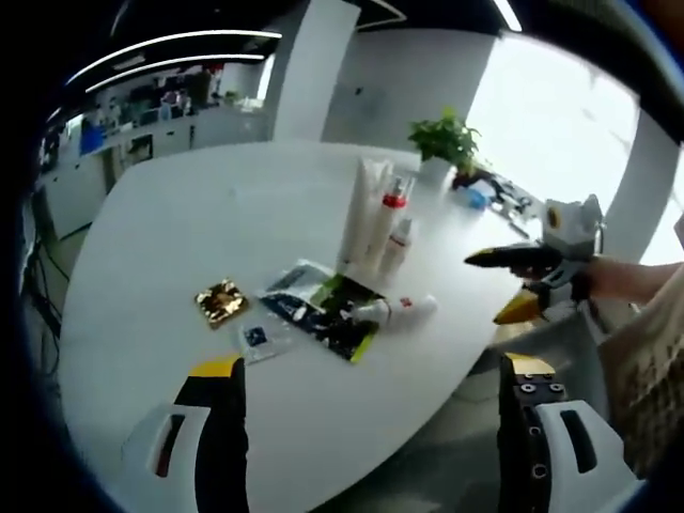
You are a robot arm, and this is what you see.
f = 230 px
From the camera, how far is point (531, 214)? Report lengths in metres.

Looks like 1.177 metres.

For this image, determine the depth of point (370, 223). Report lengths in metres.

Somewhere near 0.302 metres.

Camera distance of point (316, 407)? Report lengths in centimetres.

Around 19.2 centimetres.

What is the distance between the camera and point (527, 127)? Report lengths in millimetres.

1452 millimetres from the camera.

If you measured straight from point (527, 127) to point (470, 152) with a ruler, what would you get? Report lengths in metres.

Around 1.434 metres.

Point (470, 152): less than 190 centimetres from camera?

yes

